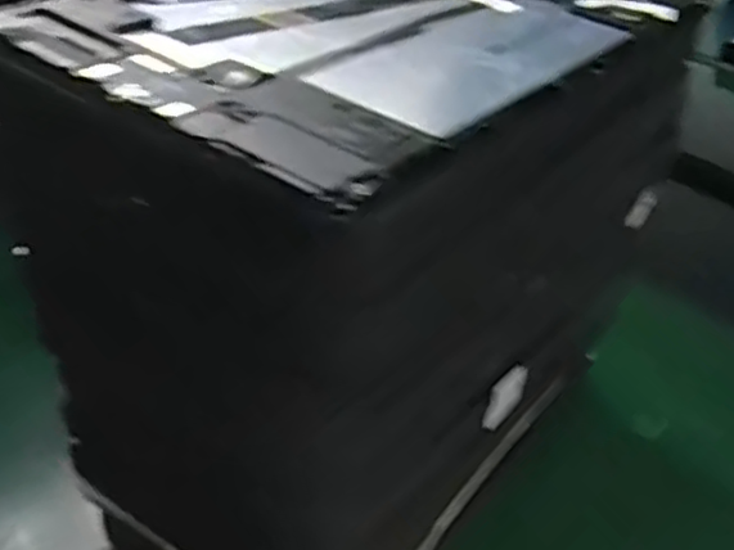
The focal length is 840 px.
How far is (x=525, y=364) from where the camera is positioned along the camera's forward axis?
35.0 centimetres

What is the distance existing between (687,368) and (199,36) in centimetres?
44.7

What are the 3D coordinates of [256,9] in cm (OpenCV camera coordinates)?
(-3.8, -9.2, 29.1)

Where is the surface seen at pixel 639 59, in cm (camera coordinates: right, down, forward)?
(9.7, -7.7, 29.2)

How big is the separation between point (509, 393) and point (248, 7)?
181 millimetres

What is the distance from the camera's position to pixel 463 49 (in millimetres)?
278

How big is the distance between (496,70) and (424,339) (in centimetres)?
9.3

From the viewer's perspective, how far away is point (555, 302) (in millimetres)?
349

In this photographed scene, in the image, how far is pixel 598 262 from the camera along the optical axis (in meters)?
0.368

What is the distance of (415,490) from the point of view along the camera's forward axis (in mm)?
311

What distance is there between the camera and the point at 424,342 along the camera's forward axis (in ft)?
0.943

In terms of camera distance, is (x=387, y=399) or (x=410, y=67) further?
(x=387, y=399)

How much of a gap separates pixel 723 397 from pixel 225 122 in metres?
0.477

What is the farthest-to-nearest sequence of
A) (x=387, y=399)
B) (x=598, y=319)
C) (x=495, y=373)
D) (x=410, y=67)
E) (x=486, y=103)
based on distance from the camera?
(x=598, y=319) > (x=495, y=373) > (x=387, y=399) > (x=410, y=67) > (x=486, y=103)

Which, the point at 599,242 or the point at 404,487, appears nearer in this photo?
the point at 404,487

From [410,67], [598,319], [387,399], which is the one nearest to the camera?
[410,67]

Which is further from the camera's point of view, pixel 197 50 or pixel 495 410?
pixel 495 410

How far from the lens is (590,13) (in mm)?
312

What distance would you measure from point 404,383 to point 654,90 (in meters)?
0.154

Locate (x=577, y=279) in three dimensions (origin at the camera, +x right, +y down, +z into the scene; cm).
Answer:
(9.2, 0.2, 36.1)

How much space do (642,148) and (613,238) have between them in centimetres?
4.6

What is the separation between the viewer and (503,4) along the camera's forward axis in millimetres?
314

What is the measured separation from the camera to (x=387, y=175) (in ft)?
0.648
